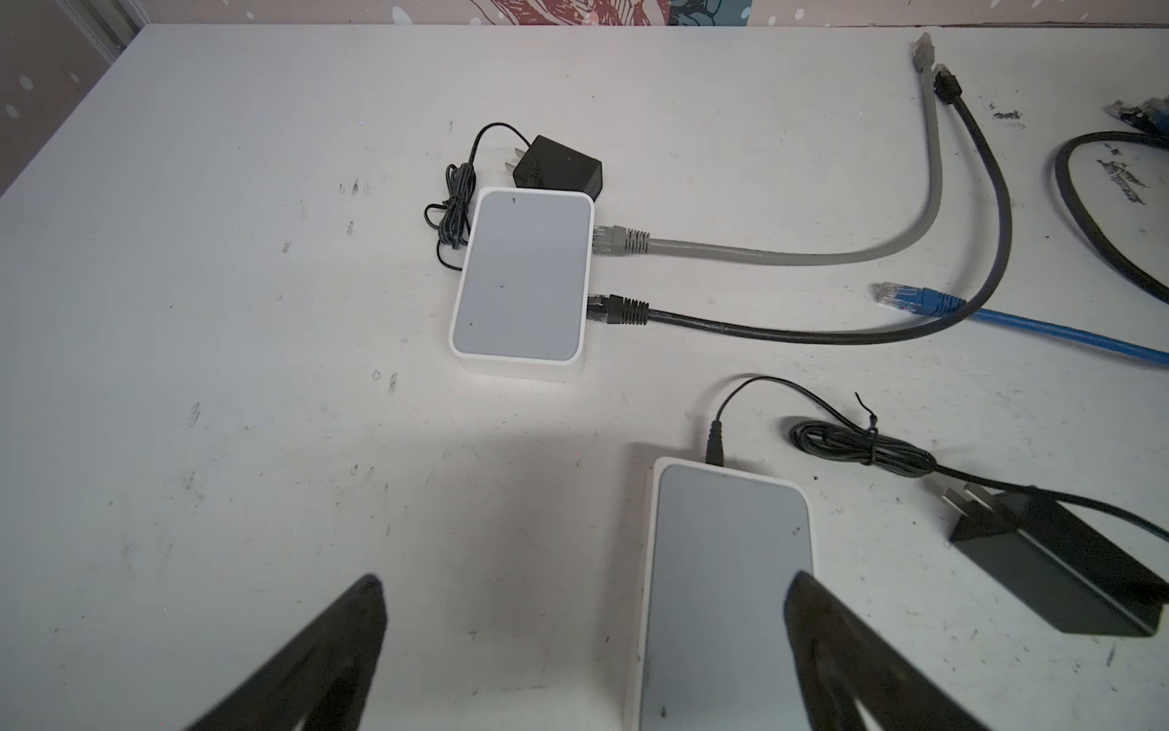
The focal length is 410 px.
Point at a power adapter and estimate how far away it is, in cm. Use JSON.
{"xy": [1061, 567], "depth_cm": 15.8}
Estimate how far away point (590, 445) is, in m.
0.209
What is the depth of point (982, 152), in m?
0.321
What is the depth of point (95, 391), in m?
0.215
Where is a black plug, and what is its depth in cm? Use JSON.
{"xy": [554, 169], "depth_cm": 26.4}
